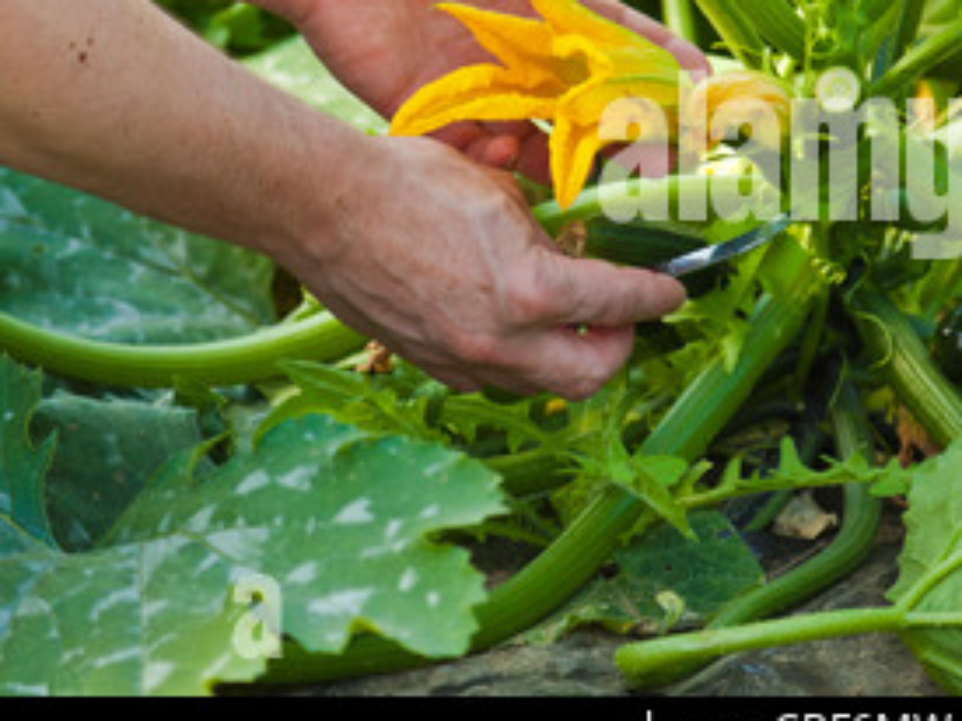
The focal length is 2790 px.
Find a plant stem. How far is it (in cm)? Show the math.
Pixel: (603, 505)
Edge pixels: (267, 680), (813, 295)
Span in pixels = √((813 − 267)² + (680 − 295)²) = 668 px
Actual span ≈ 25.0 cm
Distance = focal length × actual span / span in pixels = 2790 × 25.0 / 668 = 104.4 cm
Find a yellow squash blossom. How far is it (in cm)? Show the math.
Pixel: (557, 82)
Edge pixels: (421, 89), (785, 96)
Span in pixels = √((785 − 421)² + (96 − 89)²) = 364 px
Actual span ≈ 13.6 cm
Distance = focal length × actual span / span in pixels = 2790 × 13.6 / 364 = 104.2 cm
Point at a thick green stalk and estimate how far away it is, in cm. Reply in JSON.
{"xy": [820, 631], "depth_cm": 95.7}
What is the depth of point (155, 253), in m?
1.300
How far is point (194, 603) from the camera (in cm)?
91.6
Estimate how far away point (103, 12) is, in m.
0.927
